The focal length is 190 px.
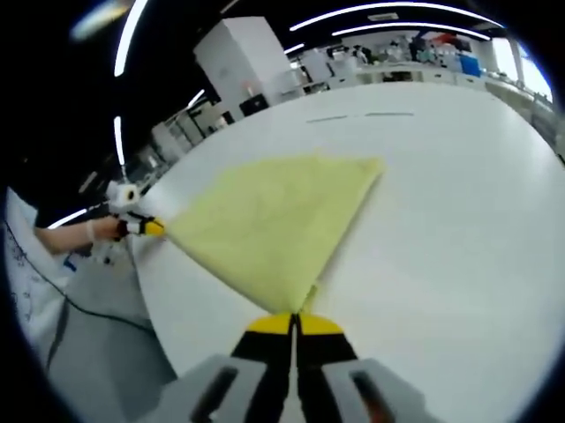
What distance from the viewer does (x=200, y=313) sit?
168 millimetres

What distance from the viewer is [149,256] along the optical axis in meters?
0.32

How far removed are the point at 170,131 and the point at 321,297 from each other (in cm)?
659.4

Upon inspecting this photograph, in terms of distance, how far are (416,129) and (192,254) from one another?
0.42m

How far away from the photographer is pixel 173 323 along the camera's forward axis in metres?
0.17

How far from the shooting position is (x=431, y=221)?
0.13 m

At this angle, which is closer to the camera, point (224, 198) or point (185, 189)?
point (224, 198)

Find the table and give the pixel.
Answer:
(459, 211)

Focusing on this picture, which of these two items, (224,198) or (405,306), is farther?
(224,198)

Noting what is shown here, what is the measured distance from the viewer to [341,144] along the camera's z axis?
293mm

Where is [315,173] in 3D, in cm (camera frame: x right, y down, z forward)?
(3.2, -7.1, 23.9)

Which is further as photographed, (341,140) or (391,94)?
(391,94)

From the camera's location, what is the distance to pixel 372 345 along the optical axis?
3.73 inches

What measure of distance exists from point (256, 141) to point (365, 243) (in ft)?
1.65

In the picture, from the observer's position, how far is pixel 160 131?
4.20 meters

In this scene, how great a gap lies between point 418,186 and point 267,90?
287.7 cm

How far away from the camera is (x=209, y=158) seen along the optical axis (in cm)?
68.9

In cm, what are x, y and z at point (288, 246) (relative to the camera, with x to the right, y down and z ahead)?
(-0.3, 1.8, 17.0)
